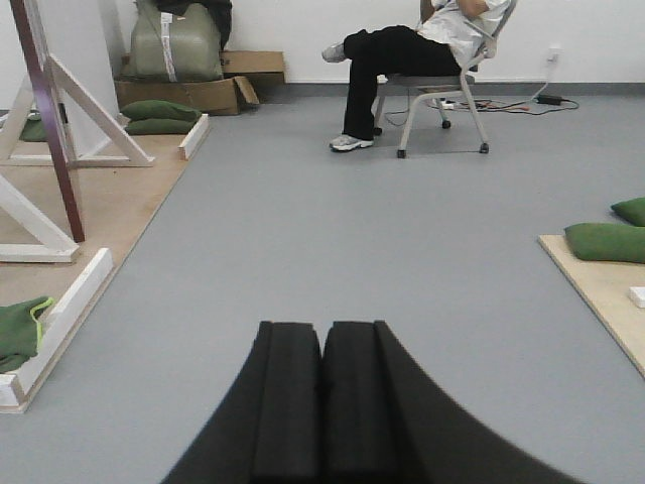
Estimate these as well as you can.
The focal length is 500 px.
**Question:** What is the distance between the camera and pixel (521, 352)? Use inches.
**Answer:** 55.7 in

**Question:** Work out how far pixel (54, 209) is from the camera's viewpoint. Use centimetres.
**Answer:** 220.5 cm

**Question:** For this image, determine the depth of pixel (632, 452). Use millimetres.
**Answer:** 1126 mm

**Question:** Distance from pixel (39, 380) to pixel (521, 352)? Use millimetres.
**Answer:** 1297 mm

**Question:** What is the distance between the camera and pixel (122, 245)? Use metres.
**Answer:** 1.934 m

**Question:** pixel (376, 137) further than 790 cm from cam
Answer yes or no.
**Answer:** no

